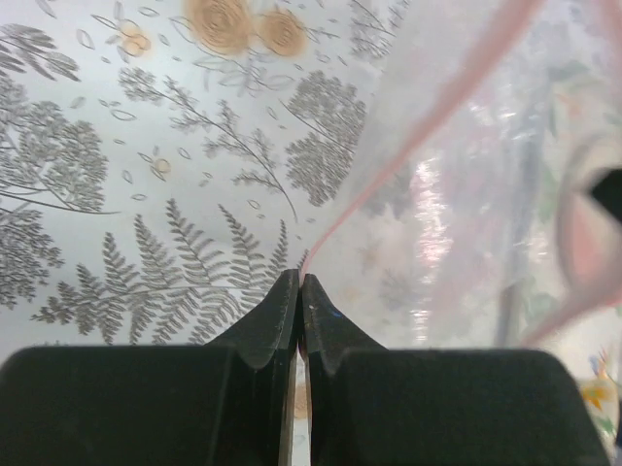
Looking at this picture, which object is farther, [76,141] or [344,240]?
[344,240]

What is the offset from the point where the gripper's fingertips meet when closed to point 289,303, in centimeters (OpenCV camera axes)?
(-0.3, 0.1, -4.1)

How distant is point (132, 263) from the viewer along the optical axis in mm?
208

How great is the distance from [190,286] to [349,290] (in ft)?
0.388

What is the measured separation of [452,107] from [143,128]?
25.3 cm

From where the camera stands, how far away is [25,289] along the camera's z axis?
184 mm

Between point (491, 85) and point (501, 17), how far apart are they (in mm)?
65

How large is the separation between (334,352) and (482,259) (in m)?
0.335

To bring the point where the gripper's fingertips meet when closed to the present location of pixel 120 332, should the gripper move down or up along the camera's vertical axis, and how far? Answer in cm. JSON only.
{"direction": "down", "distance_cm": 3.5}

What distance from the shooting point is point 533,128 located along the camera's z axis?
15.22 inches

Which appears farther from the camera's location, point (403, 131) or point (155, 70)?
point (403, 131)

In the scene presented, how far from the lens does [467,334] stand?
362mm

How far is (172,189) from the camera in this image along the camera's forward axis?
215 millimetres

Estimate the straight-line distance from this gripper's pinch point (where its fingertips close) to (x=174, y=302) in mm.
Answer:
104

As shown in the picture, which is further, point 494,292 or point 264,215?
point 494,292

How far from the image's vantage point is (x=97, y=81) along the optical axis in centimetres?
19.2

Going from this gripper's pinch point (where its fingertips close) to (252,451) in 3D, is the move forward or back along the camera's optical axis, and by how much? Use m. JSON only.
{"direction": "back", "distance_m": 0.099}

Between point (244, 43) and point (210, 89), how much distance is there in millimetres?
38

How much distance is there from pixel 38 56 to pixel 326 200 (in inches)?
7.01

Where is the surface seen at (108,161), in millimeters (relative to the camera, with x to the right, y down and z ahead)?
(-102, -39, 198)

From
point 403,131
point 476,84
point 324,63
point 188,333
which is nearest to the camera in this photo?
point 188,333

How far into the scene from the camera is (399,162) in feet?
0.986

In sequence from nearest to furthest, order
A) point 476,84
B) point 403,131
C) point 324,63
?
point 324,63 → point 403,131 → point 476,84

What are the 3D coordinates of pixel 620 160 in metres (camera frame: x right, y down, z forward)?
(0.390, -0.093, 0.463)

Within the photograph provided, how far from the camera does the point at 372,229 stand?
292 millimetres

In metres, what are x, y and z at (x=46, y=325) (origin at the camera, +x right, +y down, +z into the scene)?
(-0.129, 0.045, 0.189)

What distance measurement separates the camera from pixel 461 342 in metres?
0.357
